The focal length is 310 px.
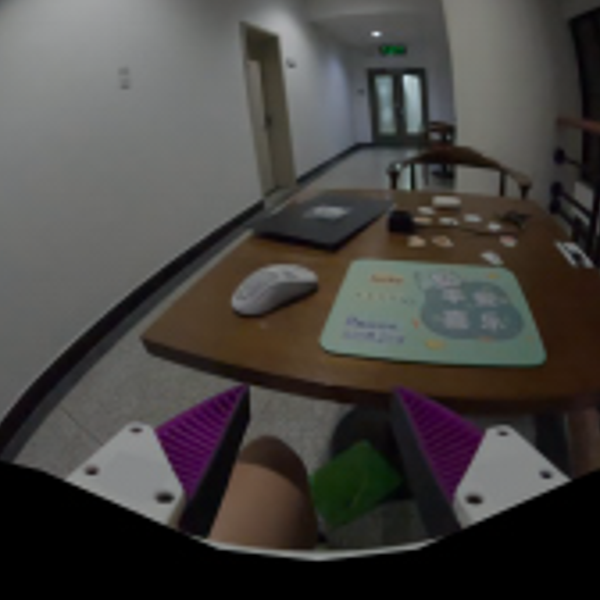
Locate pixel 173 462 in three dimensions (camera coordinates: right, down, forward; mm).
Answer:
(-43, 56, 89)

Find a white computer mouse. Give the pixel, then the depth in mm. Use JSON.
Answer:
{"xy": [273, 287], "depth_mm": 405}

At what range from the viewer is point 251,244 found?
0.613m

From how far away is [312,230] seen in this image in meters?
0.596

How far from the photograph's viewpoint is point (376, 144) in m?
6.639

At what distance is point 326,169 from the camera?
199.29 inches

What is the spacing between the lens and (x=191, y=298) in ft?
1.517

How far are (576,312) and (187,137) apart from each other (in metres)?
2.524

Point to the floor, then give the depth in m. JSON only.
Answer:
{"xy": [383, 519], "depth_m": 0.735}

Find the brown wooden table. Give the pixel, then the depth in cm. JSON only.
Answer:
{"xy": [241, 344], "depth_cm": 35.8}

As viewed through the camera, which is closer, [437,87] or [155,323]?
[155,323]

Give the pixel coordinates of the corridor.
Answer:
(337, 169)

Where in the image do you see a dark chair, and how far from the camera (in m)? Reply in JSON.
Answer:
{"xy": [469, 155], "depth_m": 1.197}

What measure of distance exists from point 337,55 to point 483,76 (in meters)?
5.098

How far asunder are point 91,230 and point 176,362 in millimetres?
1612

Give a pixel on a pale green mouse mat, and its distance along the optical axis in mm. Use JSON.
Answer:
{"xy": [437, 316], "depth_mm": 350}

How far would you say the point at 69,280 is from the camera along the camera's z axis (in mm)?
1401

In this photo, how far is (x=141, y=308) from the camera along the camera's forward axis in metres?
1.975

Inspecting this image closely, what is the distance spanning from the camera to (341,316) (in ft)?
1.237

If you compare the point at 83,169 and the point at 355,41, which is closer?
the point at 83,169

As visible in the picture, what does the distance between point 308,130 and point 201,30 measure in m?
2.664

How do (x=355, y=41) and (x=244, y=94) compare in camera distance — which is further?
(x=355, y=41)

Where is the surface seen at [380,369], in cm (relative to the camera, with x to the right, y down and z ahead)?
(7.9, 7.0, 29.8)
